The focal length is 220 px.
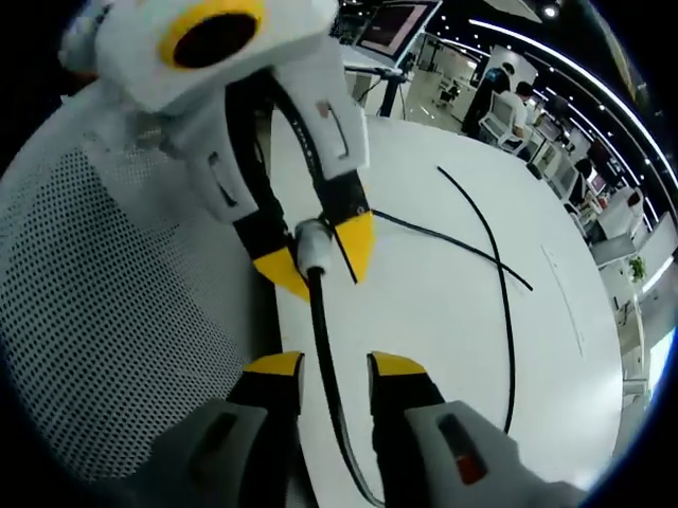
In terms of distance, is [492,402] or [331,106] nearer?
[331,106]

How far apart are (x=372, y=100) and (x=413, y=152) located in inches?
66.67

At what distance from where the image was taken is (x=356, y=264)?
5.04 inches

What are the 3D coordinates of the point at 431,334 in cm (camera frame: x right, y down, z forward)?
(10.4, 8.8, 22.8)

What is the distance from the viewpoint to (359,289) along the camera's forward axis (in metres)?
0.245

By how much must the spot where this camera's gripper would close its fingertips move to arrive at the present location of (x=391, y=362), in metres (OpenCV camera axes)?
(0.020, -0.013, -0.032)

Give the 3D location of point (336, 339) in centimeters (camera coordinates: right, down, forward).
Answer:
(-0.4, 8.1, 21.1)

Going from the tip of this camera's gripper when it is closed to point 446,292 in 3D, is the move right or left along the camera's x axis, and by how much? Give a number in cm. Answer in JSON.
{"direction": "right", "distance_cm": 13.3}

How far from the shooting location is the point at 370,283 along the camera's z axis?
25.1 cm

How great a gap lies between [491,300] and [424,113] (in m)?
3.953

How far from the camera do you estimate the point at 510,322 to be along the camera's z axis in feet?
0.828

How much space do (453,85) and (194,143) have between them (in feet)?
17.488

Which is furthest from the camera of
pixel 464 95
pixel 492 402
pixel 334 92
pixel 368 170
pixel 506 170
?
pixel 464 95

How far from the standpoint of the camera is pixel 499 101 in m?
1.671

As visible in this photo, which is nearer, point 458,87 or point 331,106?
point 331,106

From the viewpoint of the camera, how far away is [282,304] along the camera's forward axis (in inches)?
8.67

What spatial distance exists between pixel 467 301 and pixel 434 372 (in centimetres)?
11.0

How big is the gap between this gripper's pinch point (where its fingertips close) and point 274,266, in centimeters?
7.0

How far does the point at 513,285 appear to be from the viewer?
11.52 inches

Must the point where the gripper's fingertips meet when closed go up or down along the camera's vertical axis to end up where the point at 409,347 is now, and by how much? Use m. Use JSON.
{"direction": "down", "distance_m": 0.035}

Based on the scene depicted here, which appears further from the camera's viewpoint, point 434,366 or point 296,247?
point 434,366

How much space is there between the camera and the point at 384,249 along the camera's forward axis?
11.05 inches

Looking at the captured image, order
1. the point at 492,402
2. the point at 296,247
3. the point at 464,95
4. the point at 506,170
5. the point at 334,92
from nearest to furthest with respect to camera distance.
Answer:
1. the point at 334,92
2. the point at 296,247
3. the point at 492,402
4. the point at 506,170
5. the point at 464,95

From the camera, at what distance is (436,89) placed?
386.7cm

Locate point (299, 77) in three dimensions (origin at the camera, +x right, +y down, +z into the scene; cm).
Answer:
(-1.6, -7.0, 6.6)

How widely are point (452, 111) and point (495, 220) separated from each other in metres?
4.764

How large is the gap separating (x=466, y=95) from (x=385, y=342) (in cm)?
489.5
